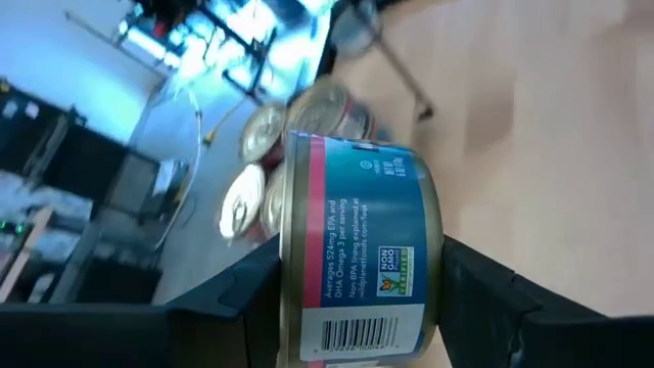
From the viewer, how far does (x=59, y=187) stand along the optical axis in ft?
8.528

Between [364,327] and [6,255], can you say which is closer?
[364,327]

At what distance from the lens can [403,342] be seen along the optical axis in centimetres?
9.0

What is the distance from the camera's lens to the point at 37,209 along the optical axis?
2431mm

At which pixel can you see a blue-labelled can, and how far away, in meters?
(352, 250), 0.081 meters

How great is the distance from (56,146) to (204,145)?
3.560 feet

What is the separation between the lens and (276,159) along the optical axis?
359 millimetres

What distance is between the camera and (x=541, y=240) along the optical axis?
0.272 m

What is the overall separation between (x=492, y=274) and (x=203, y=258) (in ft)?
7.642

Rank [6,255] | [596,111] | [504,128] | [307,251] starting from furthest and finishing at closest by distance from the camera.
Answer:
[6,255], [504,128], [596,111], [307,251]

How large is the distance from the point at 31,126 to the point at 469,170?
3.208 m

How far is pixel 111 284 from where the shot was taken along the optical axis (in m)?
2.199

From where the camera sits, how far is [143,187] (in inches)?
118.52

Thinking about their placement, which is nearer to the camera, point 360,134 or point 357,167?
point 357,167

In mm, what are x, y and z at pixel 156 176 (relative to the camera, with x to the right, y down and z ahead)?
(-1623, -101, 3090)

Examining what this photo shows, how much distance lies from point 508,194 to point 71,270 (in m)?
2.703

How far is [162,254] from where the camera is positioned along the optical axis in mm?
2611

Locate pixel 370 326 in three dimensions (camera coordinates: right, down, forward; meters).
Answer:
(0.011, 0.036, 0.086)
